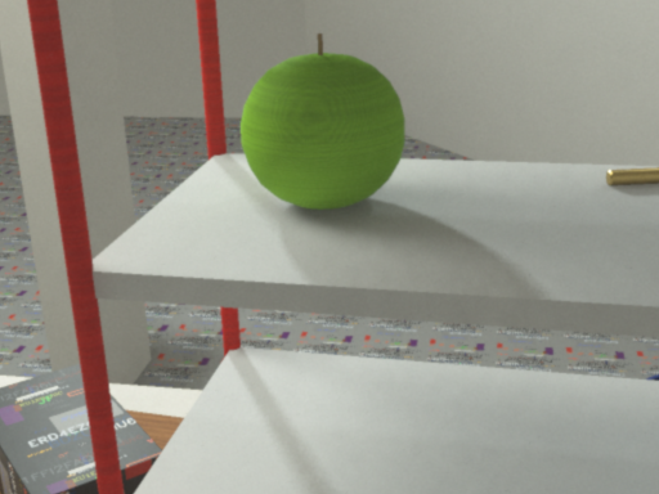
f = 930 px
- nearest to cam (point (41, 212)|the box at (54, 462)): the box at (54, 462)
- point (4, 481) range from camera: 70.1 cm
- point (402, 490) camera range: 48.0 cm
